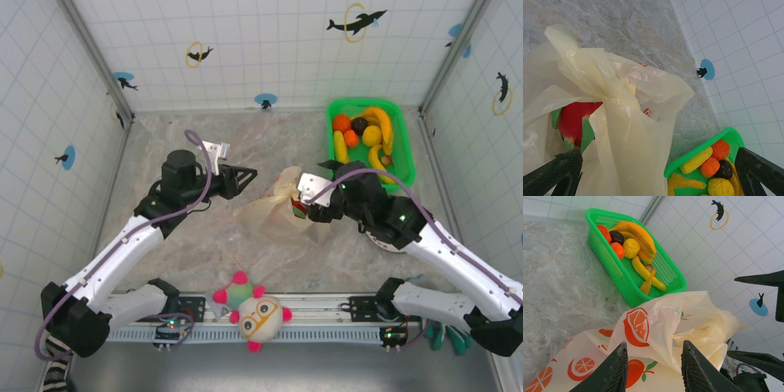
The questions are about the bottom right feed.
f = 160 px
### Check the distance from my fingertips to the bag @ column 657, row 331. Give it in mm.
82 mm.

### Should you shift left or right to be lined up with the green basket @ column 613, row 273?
Left.

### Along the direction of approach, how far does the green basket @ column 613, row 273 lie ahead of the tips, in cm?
39.2 cm.

